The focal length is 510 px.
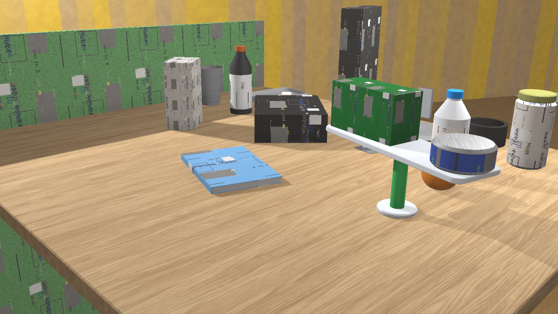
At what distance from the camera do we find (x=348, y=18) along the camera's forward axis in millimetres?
1205

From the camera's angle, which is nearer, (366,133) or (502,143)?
(366,133)

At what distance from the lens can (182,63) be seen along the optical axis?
1.206m

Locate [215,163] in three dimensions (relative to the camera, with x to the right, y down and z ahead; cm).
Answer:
(-12.4, 1.3, 99.5)

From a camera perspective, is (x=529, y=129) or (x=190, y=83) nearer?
(x=529, y=129)

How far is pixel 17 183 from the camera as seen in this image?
91.9 cm

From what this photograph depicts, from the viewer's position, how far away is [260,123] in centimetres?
115.3

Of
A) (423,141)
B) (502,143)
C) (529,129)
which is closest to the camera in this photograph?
(423,141)

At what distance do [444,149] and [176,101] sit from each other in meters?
0.742

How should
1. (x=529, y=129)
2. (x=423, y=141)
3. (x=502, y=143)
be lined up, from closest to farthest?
1. (x=423, y=141)
2. (x=529, y=129)
3. (x=502, y=143)

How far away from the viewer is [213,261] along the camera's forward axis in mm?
673

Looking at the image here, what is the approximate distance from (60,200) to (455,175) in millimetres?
622

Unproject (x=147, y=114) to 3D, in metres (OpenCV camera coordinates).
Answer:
(-0.361, -0.117, 1.406)

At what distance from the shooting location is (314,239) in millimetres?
733

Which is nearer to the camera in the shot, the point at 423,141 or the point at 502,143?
the point at 423,141

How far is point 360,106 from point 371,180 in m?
0.190

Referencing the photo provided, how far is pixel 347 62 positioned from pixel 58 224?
2.482ft

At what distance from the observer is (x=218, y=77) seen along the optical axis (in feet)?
4.887

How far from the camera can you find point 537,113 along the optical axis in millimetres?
980

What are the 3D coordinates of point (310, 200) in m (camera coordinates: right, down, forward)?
(0.053, 0.073, 0.865)

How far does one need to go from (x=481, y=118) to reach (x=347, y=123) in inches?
20.50

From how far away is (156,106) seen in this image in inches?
58.66

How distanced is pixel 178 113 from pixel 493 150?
78.8 centimetres
